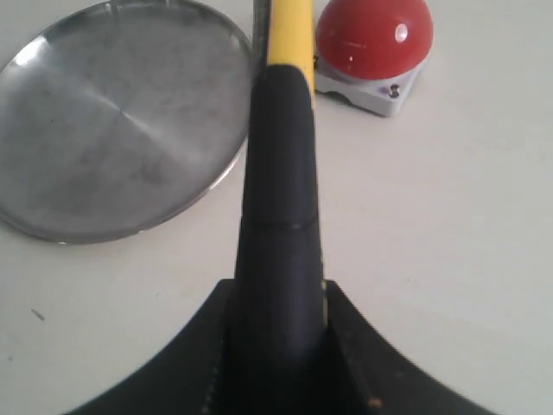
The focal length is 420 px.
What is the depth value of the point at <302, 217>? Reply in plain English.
Estimated at 8.7 cm.
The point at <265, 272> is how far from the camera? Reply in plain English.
The depth is 8.2 cm.
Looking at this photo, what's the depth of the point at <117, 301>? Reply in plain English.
I'd say 31.4 cm.
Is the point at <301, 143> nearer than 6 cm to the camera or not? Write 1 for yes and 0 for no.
0
